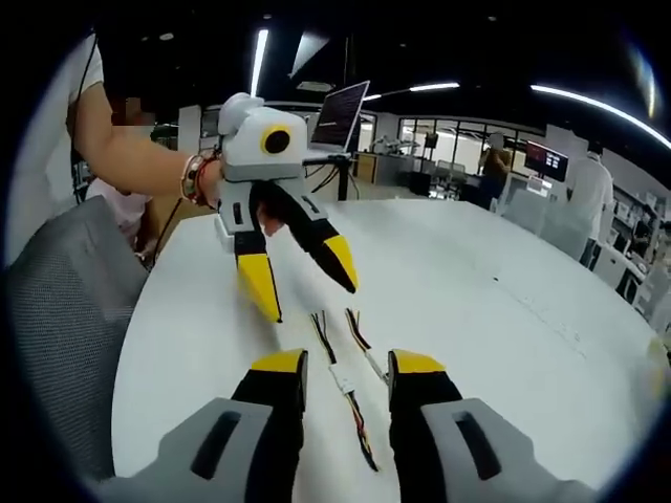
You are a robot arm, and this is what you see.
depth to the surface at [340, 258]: 17.7 cm
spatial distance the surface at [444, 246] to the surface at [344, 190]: 49.2 cm
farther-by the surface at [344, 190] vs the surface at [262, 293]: 69.4 cm
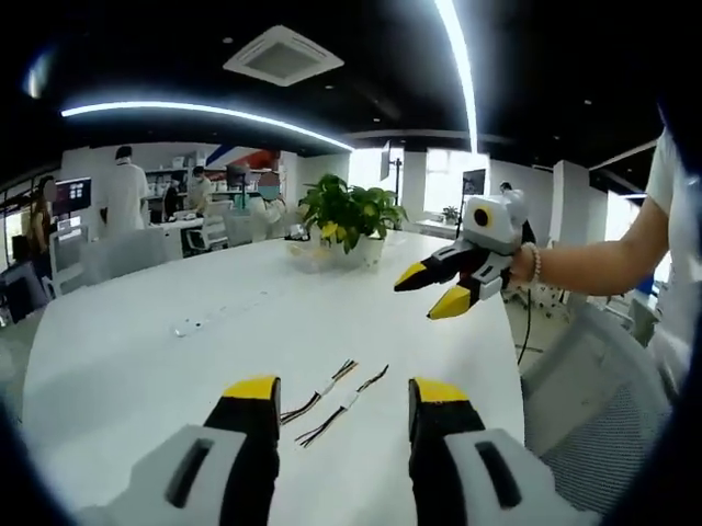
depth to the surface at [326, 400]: 27.0 cm
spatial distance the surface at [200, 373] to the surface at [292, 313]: 24.7 cm
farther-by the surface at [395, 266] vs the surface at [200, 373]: 61.8 cm
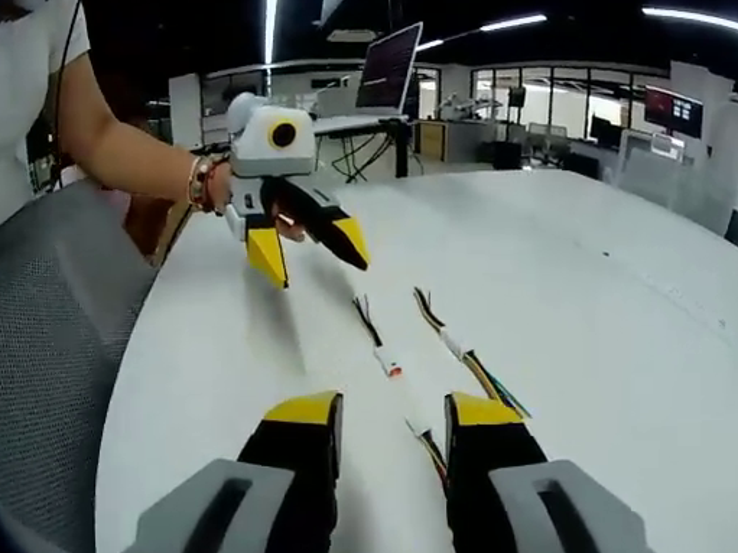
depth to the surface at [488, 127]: 436.6 cm
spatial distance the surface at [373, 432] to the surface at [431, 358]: 7.4 cm
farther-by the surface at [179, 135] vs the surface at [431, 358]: 468.6 cm
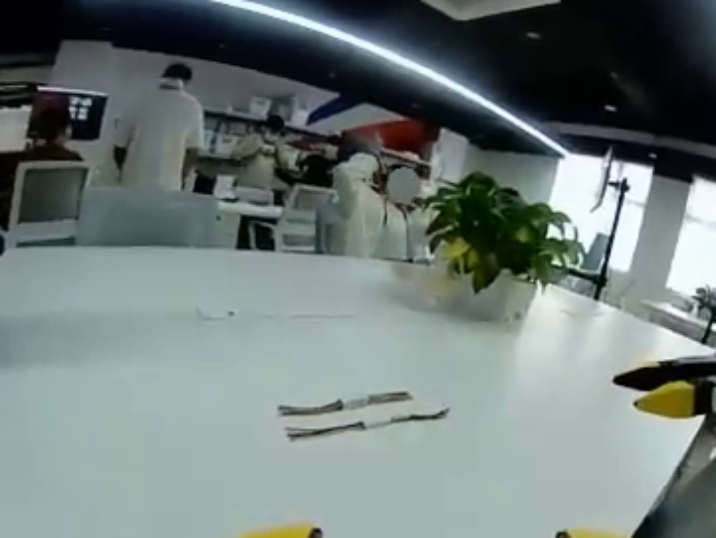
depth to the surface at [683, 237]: 419.3 cm
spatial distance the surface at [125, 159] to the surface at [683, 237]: 587.6 cm
